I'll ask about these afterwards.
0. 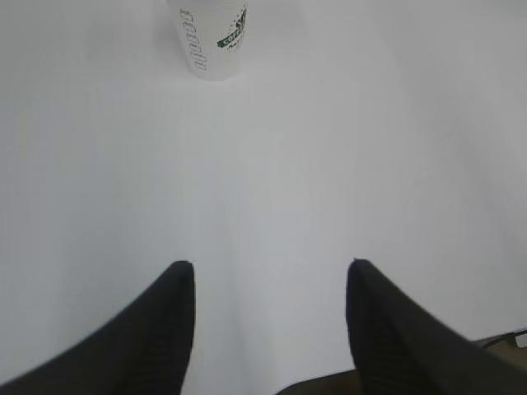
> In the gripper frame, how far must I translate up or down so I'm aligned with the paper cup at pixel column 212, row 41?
You need 0.064 m up.
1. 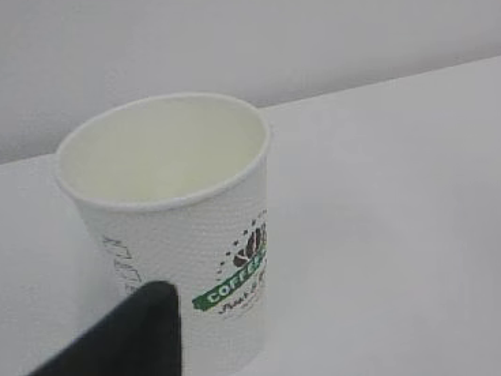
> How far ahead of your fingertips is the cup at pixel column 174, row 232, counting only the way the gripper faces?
That'd be 0.127 m.
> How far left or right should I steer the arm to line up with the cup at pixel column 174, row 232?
Roughly 0.068 m left for the cup at pixel column 174, row 232.
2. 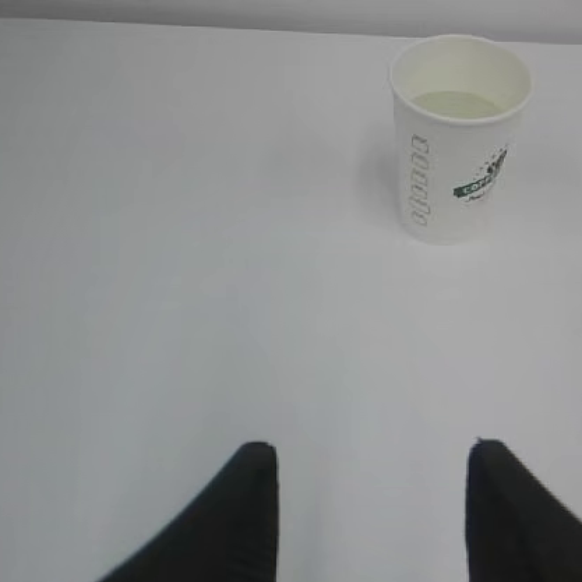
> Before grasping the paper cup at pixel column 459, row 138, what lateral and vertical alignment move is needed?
The move is 0.052 m right and 0.027 m up.
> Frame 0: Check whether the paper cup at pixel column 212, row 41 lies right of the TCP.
Nope
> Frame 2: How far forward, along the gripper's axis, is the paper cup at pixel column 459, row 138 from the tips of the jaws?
Approximately 0.305 m.
